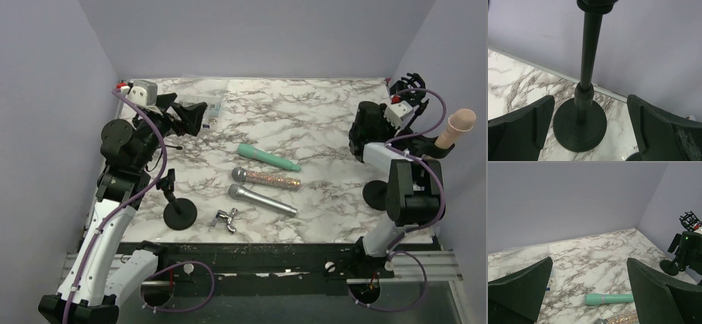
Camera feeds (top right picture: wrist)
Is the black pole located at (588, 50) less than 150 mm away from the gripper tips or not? yes
